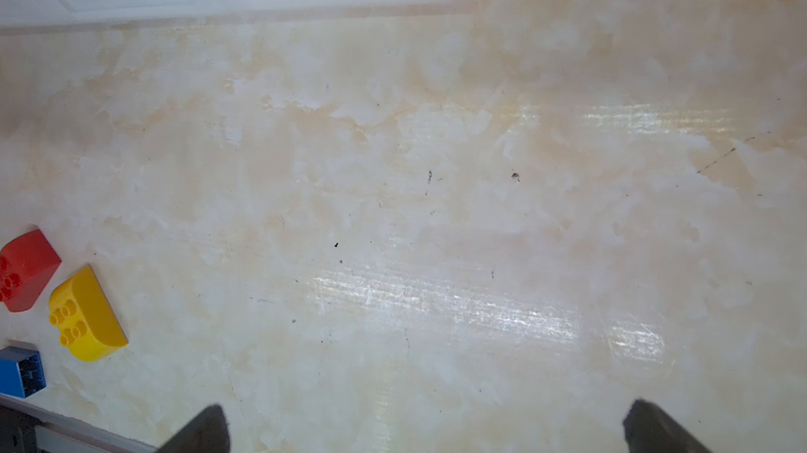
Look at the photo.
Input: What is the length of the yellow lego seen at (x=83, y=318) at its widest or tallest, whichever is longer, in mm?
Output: 59
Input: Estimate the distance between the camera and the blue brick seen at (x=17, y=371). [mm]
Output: 339
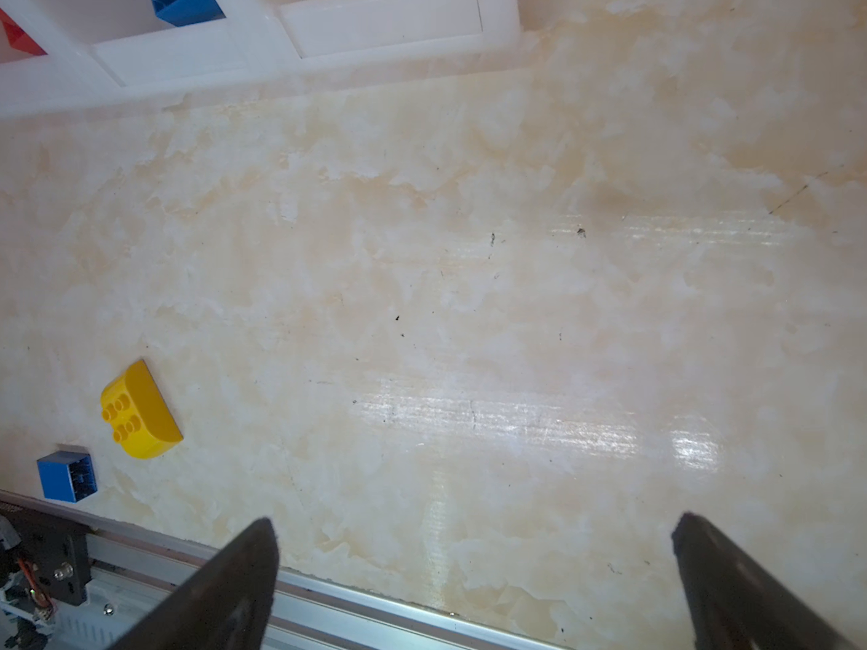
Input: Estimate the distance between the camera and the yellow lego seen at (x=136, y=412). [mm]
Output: 290
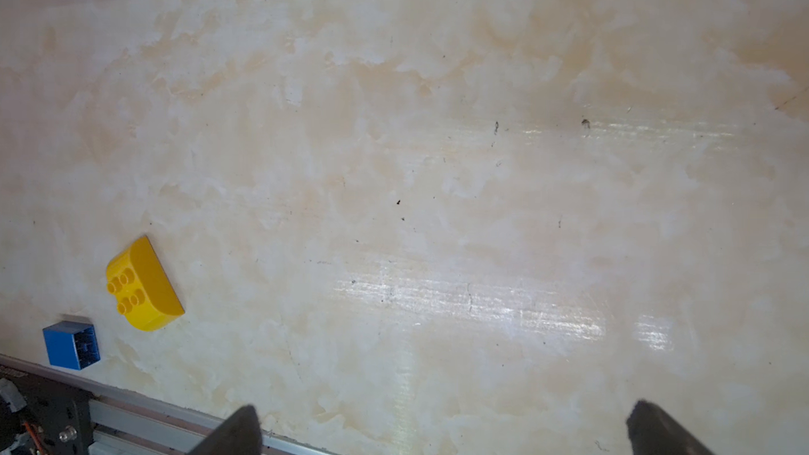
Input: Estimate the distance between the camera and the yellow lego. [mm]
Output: 281
